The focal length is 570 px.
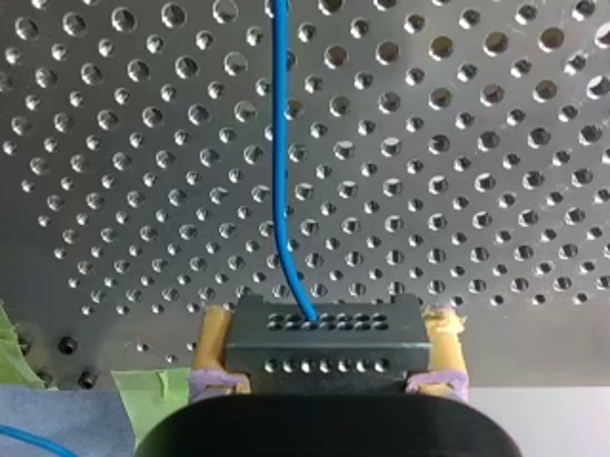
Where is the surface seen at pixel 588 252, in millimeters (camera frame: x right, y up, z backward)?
(132, -11, -265)

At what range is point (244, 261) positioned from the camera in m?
0.288

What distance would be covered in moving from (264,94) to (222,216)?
0.065 meters

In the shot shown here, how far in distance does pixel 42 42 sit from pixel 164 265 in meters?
0.117

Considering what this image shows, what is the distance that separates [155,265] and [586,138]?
8.29 inches

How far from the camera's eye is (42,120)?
9.99 inches

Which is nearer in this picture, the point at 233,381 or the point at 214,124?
the point at 233,381

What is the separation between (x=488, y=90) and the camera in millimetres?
229

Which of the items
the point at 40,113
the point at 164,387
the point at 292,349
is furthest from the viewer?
the point at 164,387

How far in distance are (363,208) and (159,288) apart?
0.391 ft

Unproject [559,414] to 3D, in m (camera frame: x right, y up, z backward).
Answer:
(0.152, -0.111, -0.336)

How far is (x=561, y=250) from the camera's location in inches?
10.56

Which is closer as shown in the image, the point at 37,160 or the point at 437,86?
the point at 437,86

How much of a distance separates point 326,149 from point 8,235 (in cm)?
16.9

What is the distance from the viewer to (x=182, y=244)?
0.939 feet

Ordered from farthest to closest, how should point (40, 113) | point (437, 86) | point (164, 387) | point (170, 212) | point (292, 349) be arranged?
point (164, 387), point (170, 212), point (40, 113), point (437, 86), point (292, 349)

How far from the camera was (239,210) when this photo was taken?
0.896 feet

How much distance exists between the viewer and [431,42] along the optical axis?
21.7 cm

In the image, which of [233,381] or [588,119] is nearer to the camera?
[233,381]

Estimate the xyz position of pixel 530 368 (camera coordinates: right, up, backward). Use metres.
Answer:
(0.125, -0.078, -0.313)

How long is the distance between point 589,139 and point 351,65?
0.339 ft

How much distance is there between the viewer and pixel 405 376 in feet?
0.359

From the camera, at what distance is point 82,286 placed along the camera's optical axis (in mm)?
309
